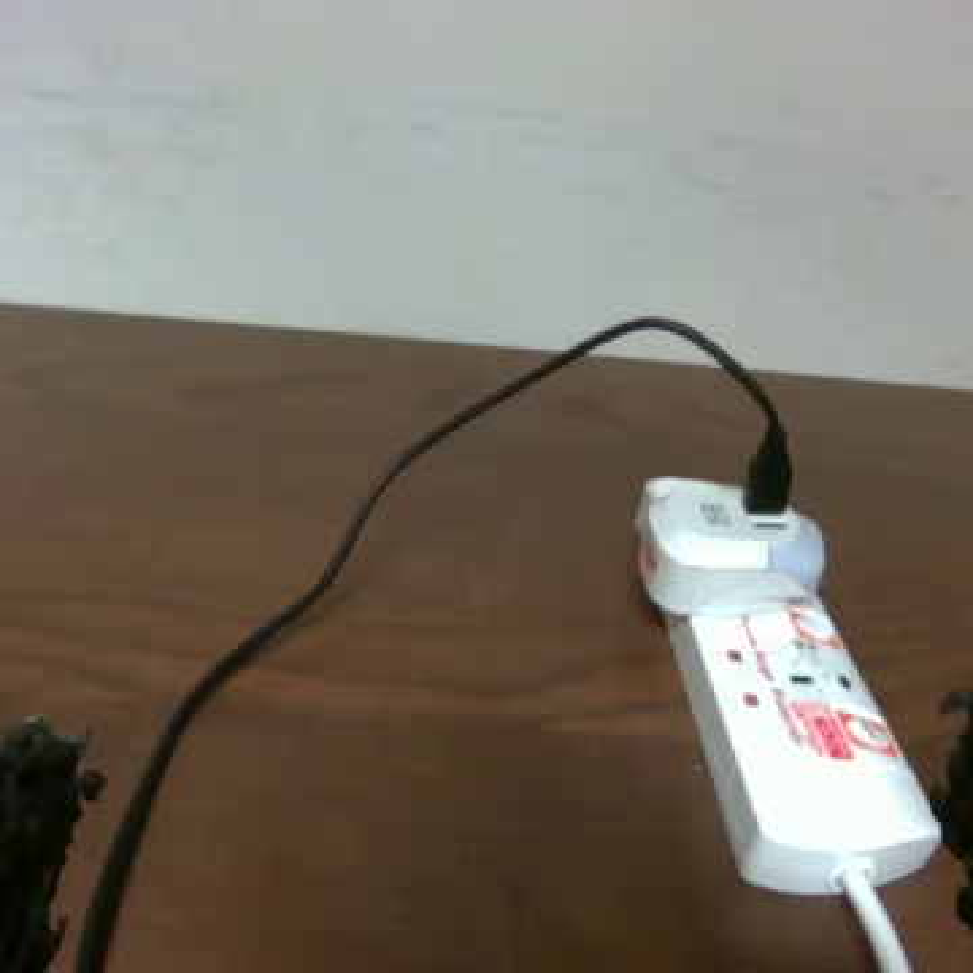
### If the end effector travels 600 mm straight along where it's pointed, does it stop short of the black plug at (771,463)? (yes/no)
no

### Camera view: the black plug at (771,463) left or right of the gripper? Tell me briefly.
Right!

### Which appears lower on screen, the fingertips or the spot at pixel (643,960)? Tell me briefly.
In the picture, the spot at pixel (643,960) appears lower than the fingertips.

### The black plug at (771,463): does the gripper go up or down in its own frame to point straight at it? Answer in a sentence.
Move down.

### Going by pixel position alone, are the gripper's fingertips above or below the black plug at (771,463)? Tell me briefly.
The gripper's fingertips appear below the black plug at (771,463) in the camera image.

